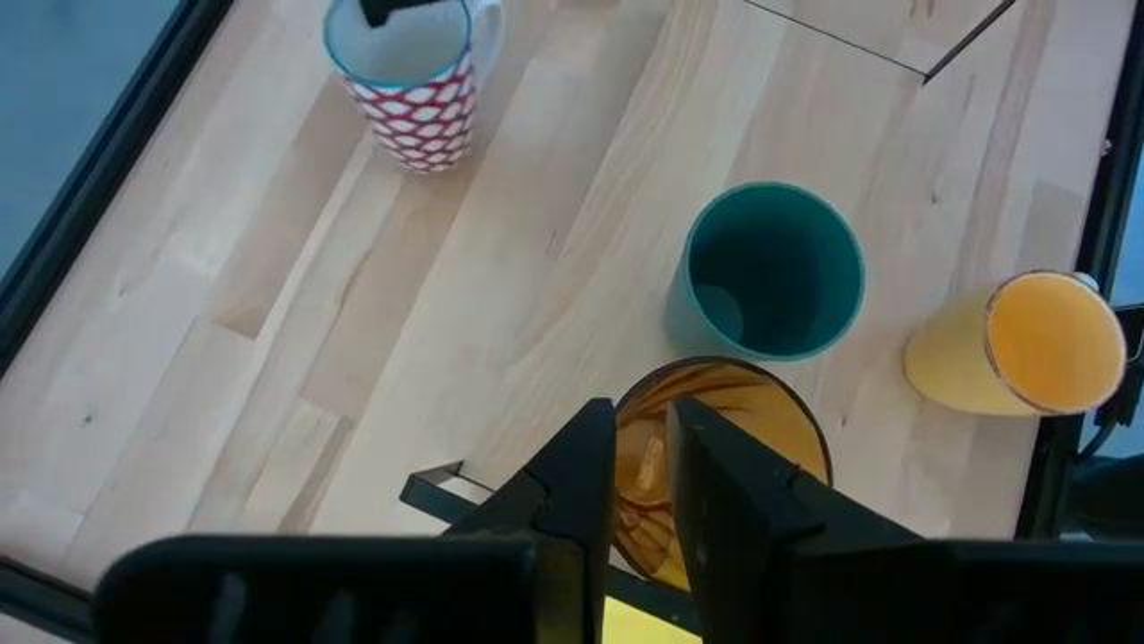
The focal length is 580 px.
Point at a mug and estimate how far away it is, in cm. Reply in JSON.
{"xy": [1019, 351], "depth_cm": 37.3}
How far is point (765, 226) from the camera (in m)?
0.311
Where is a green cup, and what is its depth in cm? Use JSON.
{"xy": [764, 296], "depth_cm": 36.6}
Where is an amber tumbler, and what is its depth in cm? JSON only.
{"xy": [724, 383], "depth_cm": 25.0}
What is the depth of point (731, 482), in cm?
7.2
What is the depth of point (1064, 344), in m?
0.361
